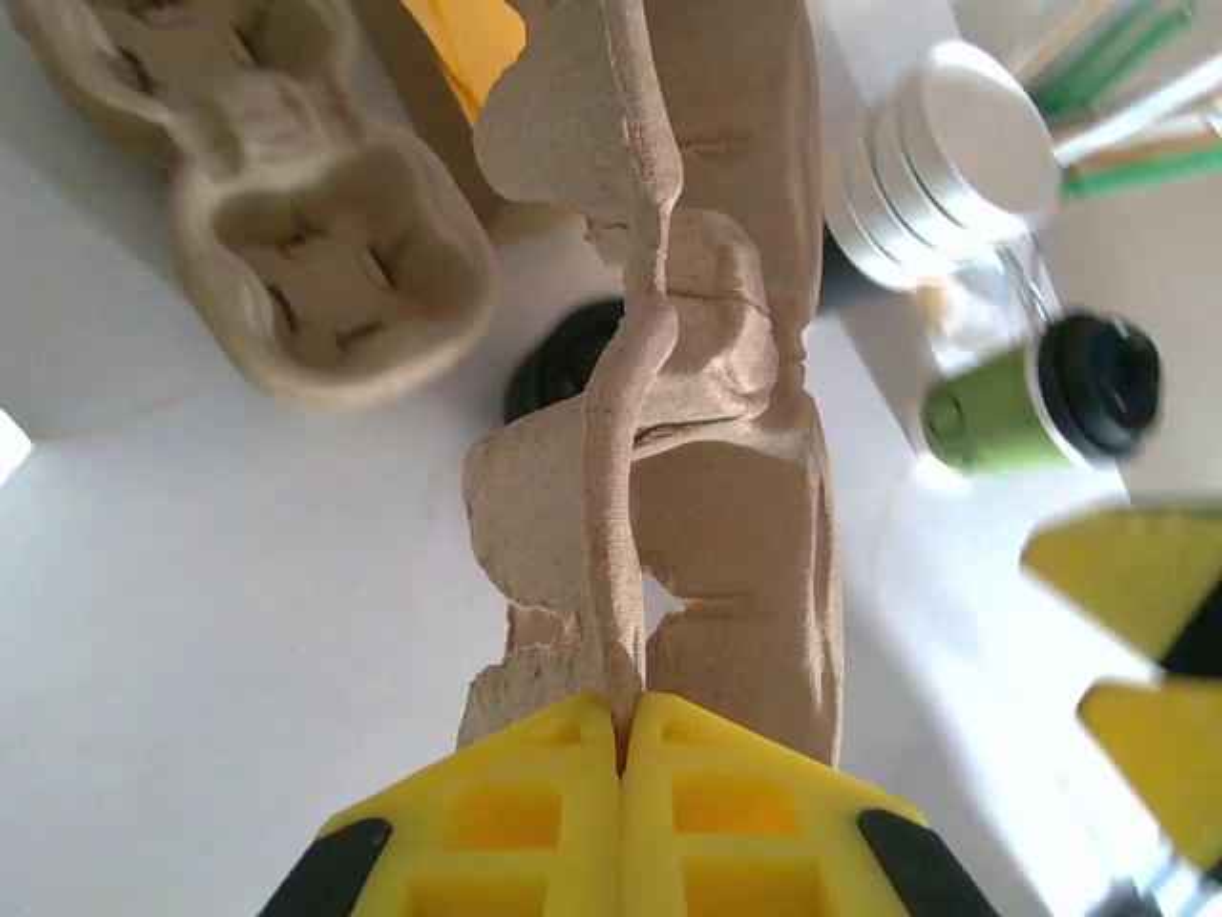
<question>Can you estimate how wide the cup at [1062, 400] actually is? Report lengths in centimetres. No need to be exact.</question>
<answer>About 7cm across.</answer>
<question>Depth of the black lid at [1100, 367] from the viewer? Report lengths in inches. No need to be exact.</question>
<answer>Around 16in.</answer>
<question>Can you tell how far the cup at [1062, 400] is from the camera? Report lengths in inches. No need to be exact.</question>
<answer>16in.</answer>
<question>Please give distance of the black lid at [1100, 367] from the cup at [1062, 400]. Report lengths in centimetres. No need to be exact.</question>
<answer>It's about 3cm.</answer>
